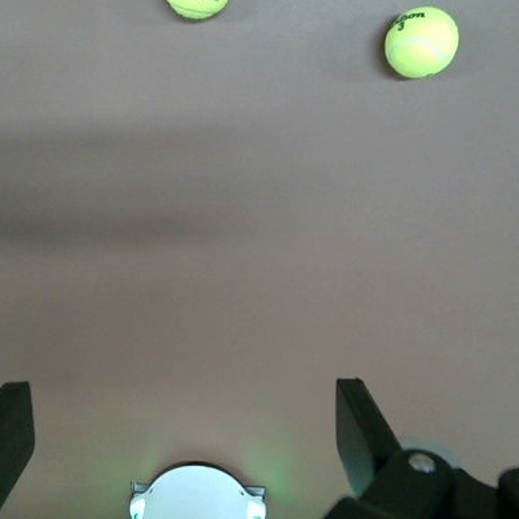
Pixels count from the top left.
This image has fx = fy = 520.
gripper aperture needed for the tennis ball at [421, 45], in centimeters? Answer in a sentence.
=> The span of the tennis ball at [421, 45] from edge to edge is 6.7 centimeters.
